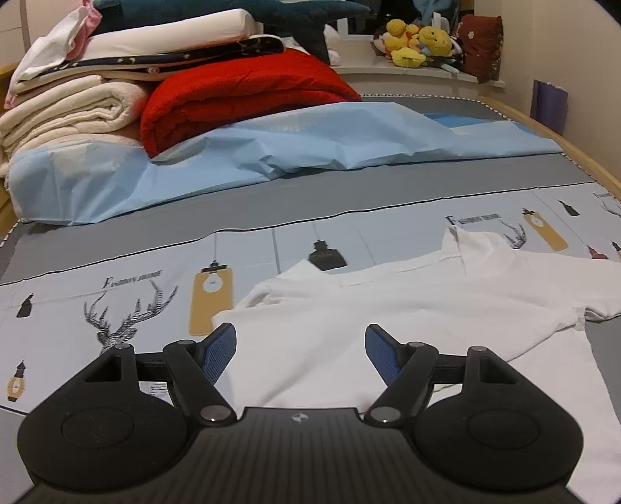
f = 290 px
**The crumpled light blue sheet seen at (271, 147) to the folded red blanket seen at (240, 97), how far? Answer in meters. A rough figure will do.**
Close to 0.15 metres.

**distance camera the patterned bed sheet seen at (116, 295)
Answer in meters. A rough figure will do.**
I'd say 0.41 metres.

**How far does the camera sit from the folded red blanket seen at (240, 97)? Answer in meters. A rough figure will do.**
It's 0.58 metres away.

